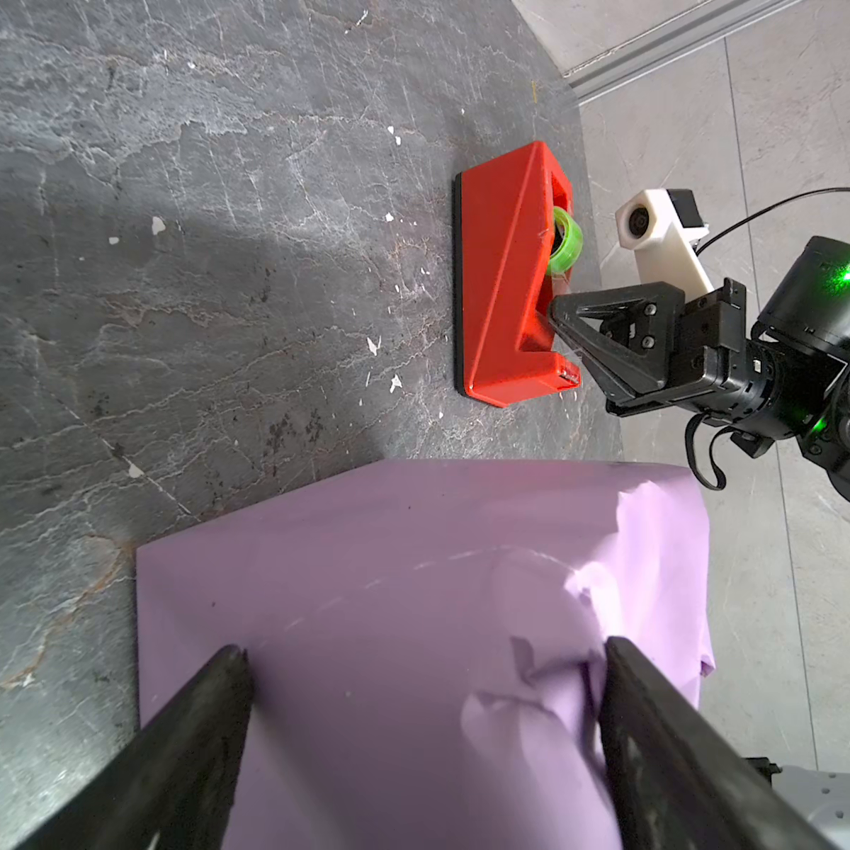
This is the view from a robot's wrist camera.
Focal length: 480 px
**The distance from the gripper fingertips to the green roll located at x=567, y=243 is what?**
around 26.9 centimeters

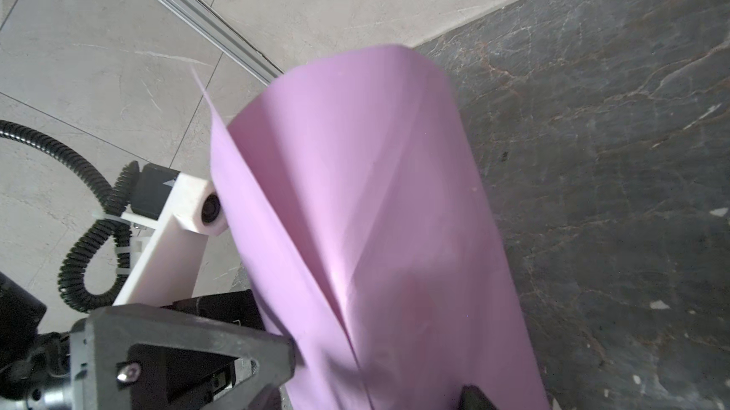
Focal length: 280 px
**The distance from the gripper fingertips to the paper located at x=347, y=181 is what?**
around 6.7 centimeters

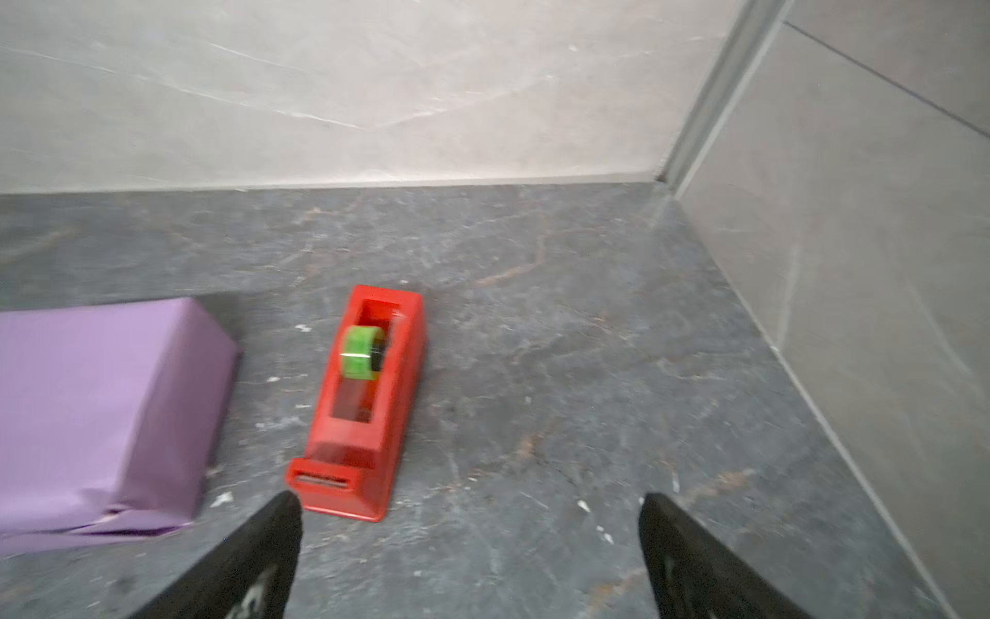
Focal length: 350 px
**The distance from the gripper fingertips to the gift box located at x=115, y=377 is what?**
around 26.1 centimeters

